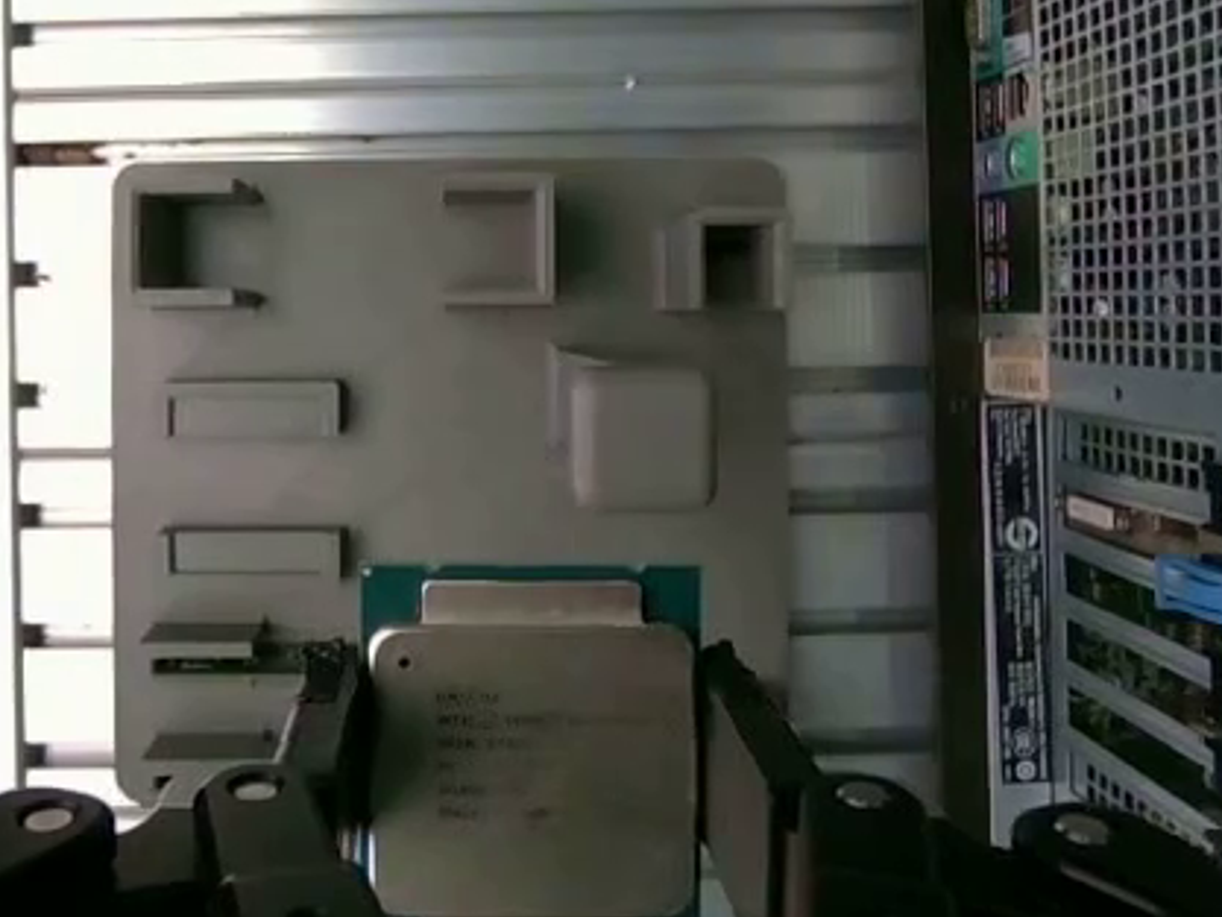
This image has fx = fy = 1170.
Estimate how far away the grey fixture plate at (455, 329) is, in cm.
37.7
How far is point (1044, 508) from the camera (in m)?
0.360
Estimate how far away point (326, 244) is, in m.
0.376
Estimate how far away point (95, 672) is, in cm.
38.2
